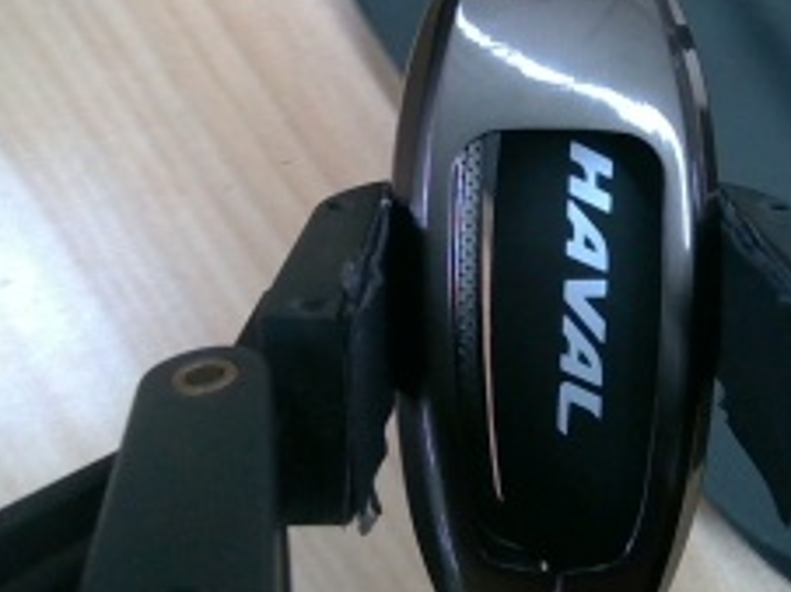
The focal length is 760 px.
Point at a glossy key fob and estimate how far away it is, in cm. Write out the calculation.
Pixel: (551, 267)
Endpoints: (414, 273), (705, 273)
Apparent size = 705 − 414 = 291 px
Physical size ≈ 3.4 cm
Distance from the camera = focal length × physical size / apparent size = 760 × 3.4 / 291 = 8.9 cm
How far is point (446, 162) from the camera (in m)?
0.089
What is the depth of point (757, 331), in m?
0.083
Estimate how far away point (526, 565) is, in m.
0.091
